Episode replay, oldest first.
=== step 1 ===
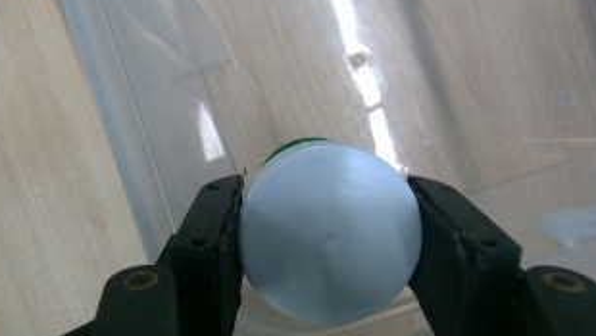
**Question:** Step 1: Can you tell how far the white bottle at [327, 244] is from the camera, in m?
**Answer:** 0.087 m

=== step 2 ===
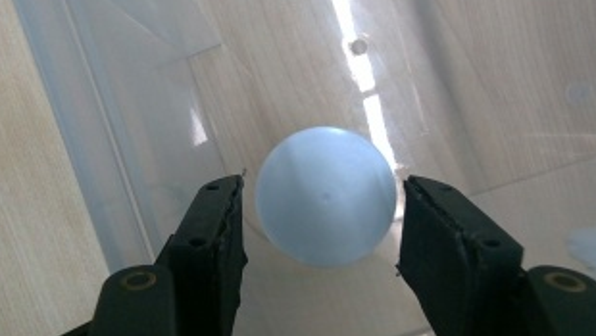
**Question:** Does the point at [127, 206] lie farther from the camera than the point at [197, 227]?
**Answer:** yes

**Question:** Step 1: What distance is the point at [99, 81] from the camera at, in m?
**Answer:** 0.187 m

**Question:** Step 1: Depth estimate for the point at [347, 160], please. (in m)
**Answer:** 0.089 m

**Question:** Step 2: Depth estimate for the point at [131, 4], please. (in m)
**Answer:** 0.169 m

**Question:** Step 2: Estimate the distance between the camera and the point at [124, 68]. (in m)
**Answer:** 0.171 m

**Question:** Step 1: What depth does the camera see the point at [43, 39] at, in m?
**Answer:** 0.190 m

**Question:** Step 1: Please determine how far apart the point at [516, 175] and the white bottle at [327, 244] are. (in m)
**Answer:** 0.137 m

